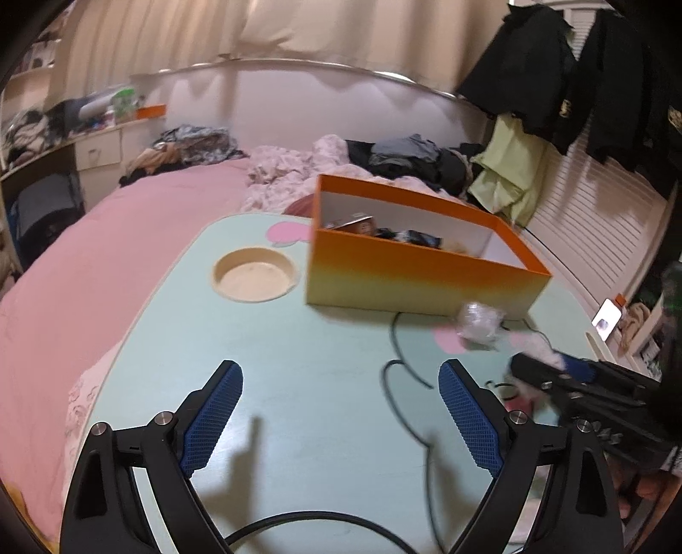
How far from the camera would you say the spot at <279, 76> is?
98.4 centimeters.
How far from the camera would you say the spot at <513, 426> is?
6.2 centimeters.
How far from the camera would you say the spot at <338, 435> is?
13.1 centimeters.
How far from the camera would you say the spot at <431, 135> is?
120.6 centimeters.
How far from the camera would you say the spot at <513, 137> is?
77.7 centimeters.
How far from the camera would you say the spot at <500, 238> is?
28.9 centimeters.
